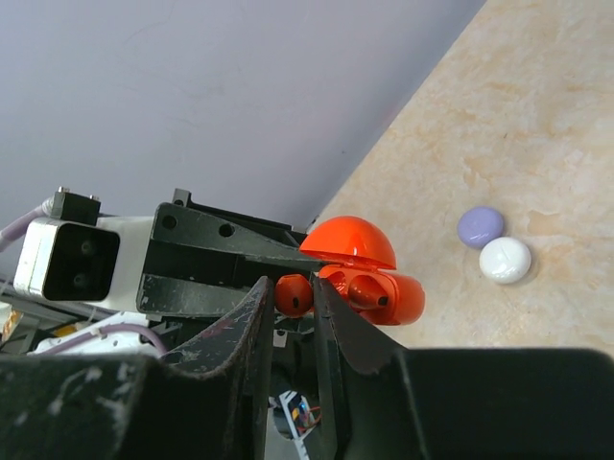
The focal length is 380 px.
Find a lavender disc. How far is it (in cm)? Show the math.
Location: (480, 227)
Edges: (460, 239), (500, 213)
Size in the image = sqrt((500 - 460)^2 + (239 - 213)^2) = 48 px
Real size ≈ 5.0 cm
Depth = focal length * real size / size in the image = 380 * 5.0 / 48 = 39.6 cm
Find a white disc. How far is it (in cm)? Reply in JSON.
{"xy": [506, 260], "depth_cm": 37.4}
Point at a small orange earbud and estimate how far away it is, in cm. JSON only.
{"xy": [295, 296], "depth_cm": 14.5}
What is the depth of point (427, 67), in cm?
69.2
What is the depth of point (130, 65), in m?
0.523
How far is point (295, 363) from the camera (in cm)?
44.0
